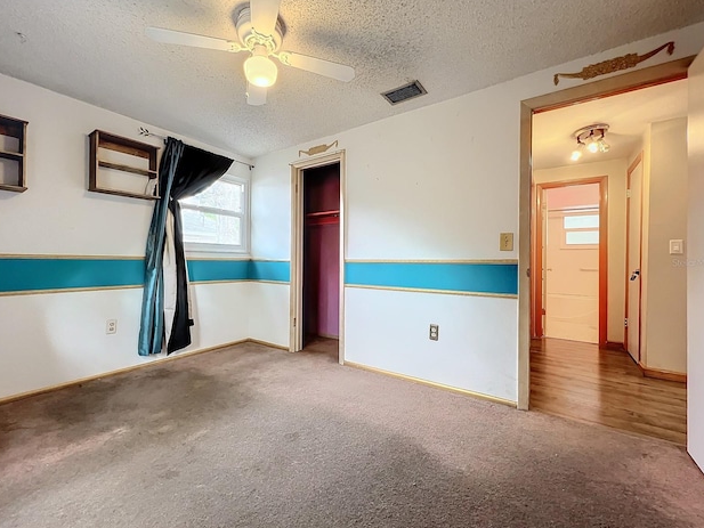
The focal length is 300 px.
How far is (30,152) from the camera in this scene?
2.19m

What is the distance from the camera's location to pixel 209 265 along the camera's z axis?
132 inches

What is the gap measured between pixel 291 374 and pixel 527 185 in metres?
2.39

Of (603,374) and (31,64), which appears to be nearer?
(31,64)

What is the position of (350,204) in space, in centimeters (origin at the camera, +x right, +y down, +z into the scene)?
(-2, -58, 294)

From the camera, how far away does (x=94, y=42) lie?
175cm

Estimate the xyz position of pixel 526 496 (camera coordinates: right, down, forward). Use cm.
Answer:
(74, 98, 128)

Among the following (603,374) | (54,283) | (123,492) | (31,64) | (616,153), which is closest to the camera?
(123,492)

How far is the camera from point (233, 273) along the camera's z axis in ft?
11.8

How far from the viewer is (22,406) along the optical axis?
2.03 m

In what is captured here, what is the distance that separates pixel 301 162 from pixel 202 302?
74.3 inches

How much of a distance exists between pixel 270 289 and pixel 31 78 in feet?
8.38

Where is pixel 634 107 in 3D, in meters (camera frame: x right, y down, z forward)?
(2.29, -1.27, 2.45)

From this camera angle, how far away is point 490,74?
2.05 m

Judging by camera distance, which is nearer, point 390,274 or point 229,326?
point 390,274

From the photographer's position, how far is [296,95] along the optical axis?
231cm

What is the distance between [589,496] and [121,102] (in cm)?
385

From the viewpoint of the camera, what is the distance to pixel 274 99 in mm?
2381

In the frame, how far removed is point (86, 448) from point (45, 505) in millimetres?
414

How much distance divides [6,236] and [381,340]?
2.92 metres

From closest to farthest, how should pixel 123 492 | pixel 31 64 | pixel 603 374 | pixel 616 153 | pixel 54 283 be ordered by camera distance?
pixel 123 492, pixel 31 64, pixel 54 283, pixel 603 374, pixel 616 153

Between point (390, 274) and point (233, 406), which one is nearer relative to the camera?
point (233, 406)

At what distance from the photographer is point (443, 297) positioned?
2417 mm
